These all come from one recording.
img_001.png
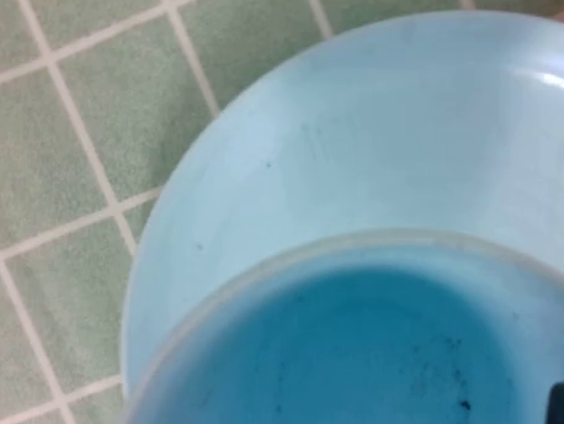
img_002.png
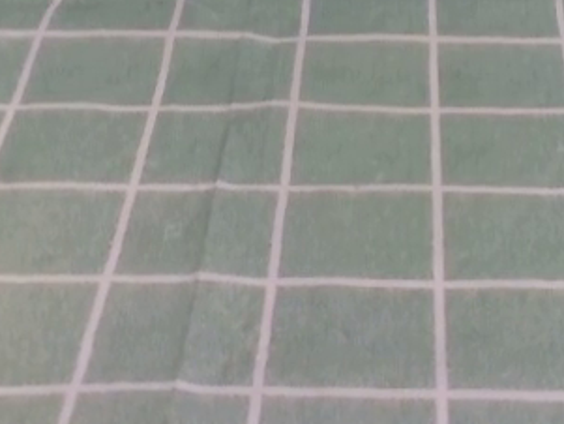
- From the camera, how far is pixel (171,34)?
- 42 cm.
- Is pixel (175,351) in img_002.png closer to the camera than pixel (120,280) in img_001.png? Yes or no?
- No.
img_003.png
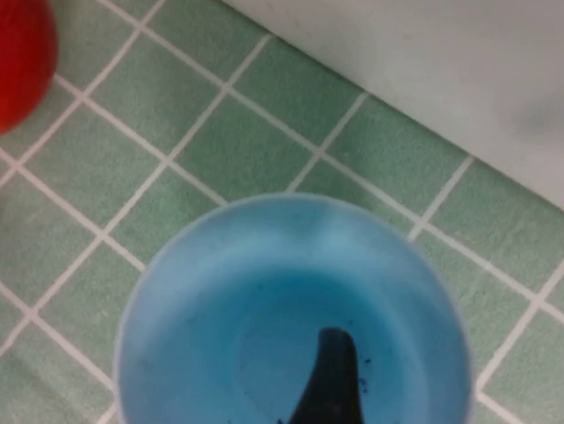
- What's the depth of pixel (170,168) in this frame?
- 26 cm.
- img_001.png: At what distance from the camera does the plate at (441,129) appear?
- 21 cm.
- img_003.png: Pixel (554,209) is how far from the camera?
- 24 cm.
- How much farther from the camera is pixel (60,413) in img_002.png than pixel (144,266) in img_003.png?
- 6 cm.
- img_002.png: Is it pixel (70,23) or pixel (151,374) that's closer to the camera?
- Pixel (151,374).
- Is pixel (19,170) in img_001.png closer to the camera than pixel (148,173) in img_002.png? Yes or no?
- Yes.
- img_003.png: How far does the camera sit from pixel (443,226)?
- 24 cm.
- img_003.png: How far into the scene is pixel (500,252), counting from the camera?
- 24 cm.
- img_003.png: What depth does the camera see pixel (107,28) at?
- 27 cm.
